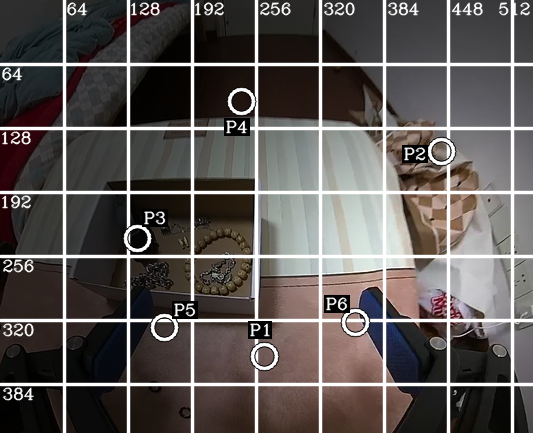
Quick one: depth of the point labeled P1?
22.4cm
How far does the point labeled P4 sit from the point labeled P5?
122.8cm
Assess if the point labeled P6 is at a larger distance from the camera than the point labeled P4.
no
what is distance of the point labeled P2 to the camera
65.9cm
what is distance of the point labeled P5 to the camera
23.5cm
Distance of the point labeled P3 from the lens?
24.7cm
